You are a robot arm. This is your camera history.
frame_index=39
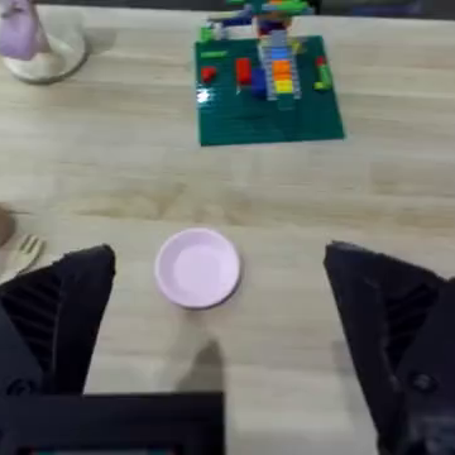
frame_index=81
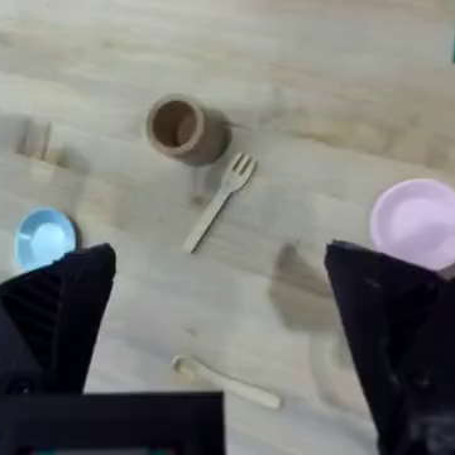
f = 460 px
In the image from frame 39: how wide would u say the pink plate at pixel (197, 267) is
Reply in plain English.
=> The physical width of the pink plate at pixel (197, 267) comes out to 8 cm.
